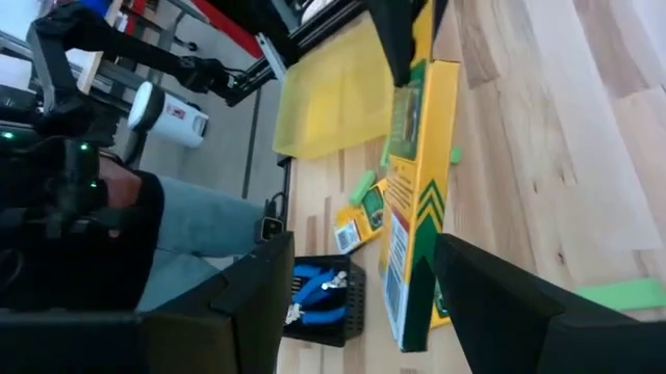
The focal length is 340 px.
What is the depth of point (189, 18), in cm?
412.7
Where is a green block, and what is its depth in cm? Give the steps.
Location: (364, 186)
Edges: (352, 205), (373, 171)
Size in the image = √((373 − 352)² + (205 − 171)²) = 40 px
Real size ≈ 6.0 cm
Distance = focal length × real size / size in the image = 340 × 6.0 / 40 = 51.0 cm
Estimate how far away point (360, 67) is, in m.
0.617
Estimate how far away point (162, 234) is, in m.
0.613
